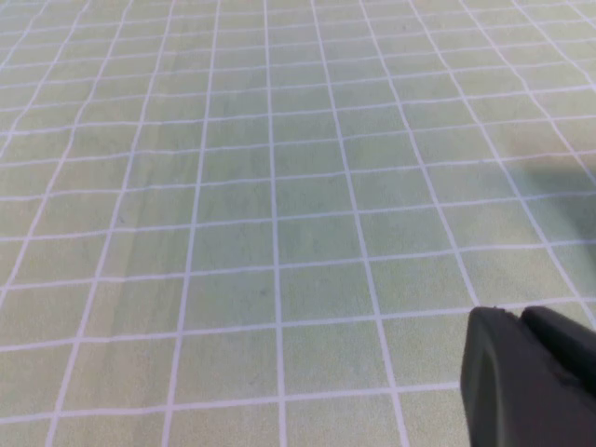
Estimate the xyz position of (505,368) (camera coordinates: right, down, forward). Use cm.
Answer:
(3.2, 2.1, 8.6)

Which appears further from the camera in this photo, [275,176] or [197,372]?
[275,176]

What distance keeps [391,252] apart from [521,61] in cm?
25.1

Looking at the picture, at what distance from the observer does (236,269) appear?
31.3cm

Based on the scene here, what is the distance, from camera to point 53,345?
28.4 centimetres

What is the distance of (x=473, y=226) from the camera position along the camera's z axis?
0.326m

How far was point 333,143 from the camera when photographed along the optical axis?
39.7 centimetres

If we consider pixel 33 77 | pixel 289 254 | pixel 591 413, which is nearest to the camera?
pixel 591 413

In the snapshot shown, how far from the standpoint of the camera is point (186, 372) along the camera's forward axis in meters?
0.266

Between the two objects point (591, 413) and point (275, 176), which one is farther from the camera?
point (275, 176)

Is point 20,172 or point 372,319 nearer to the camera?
point 372,319

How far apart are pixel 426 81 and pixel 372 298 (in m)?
0.232

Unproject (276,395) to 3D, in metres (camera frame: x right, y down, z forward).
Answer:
(-0.008, 0.074, 0.254)

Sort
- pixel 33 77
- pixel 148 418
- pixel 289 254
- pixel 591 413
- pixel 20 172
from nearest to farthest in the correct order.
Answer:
pixel 591 413, pixel 148 418, pixel 289 254, pixel 20 172, pixel 33 77

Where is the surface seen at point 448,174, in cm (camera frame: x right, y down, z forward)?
(9.9, -3.6, 36.2)

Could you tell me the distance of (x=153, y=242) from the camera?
13.18 inches

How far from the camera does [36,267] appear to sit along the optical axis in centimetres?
32.5

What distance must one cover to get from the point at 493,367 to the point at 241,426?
0.575 ft

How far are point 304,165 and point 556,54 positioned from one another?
0.251 meters

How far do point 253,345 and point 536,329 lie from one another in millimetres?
190

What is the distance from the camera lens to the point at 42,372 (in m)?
0.272

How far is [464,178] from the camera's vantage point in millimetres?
359

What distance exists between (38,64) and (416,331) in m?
0.435
